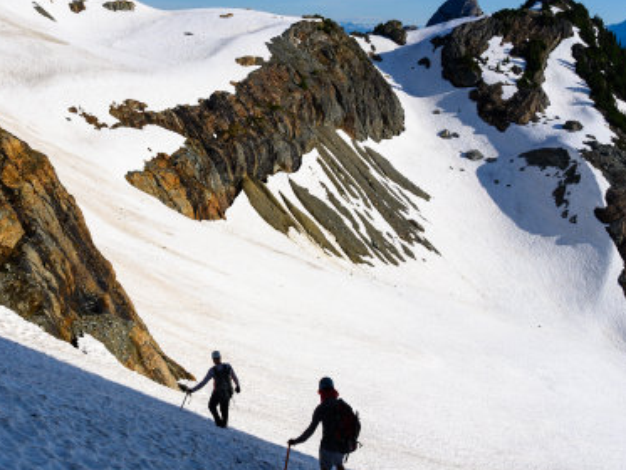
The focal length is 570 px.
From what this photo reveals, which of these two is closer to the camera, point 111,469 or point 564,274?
point 111,469

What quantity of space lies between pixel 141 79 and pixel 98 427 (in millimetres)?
57176

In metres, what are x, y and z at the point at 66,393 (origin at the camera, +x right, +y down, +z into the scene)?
(-5.83, 3.75, 12.84)

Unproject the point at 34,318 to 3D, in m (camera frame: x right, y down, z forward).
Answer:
(-9.81, 2.92, 19.01)

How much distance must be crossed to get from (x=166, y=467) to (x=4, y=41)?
68170 mm

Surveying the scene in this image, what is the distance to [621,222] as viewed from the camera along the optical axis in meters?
85.0

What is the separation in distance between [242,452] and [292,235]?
1765 inches

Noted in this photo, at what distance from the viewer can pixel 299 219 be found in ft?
206

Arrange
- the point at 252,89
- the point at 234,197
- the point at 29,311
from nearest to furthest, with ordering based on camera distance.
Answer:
the point at 29,311, the point at 234,197, the point at 252,89

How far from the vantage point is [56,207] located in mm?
24243

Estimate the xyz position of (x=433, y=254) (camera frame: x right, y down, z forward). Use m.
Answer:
(15.25, 2.49, 76.76)

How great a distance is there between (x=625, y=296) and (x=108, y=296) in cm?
7283

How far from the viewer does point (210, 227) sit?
51113mm

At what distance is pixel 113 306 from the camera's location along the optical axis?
23762 millimetres

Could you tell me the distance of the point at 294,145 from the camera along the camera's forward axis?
72092 mm

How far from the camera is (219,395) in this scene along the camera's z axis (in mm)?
15892

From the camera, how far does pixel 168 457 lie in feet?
38.1

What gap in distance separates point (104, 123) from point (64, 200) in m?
31.5

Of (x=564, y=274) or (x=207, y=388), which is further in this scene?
(x=564, y=274)

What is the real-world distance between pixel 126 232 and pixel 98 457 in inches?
1209

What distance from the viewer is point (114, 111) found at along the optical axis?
55672 millimetres

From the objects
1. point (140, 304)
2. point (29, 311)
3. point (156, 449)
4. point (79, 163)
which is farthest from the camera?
point (79, 163)

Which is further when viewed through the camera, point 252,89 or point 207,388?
point 252,89
